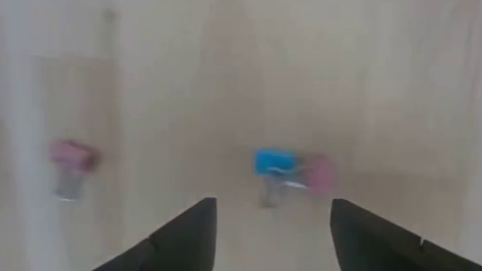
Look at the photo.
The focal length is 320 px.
Input: Quick check: width of the pink clip?
a) 64 millimeters b) 34 millimeters c) 18 millimeters
Output: c
